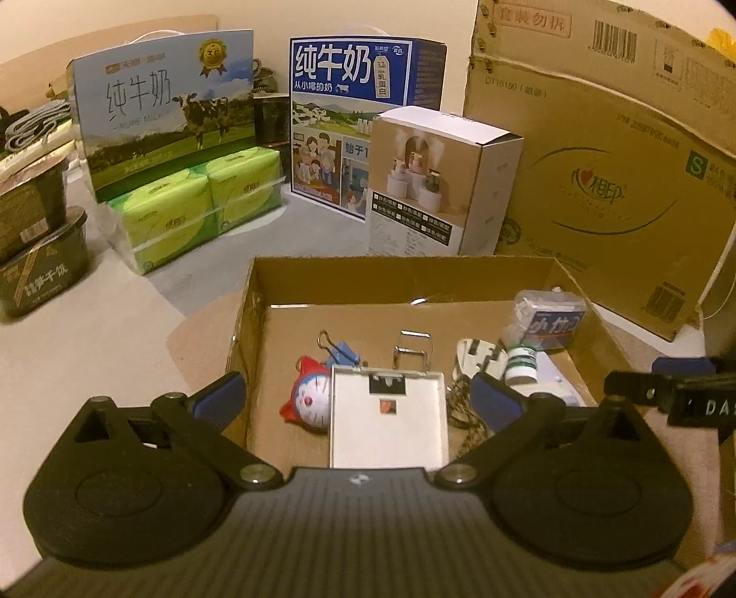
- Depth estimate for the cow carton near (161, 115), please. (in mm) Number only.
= 350
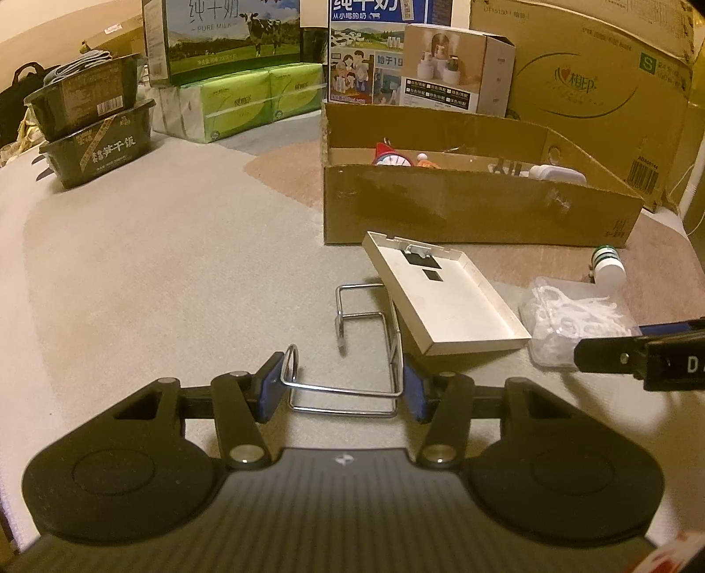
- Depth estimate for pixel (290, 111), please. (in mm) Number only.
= 516
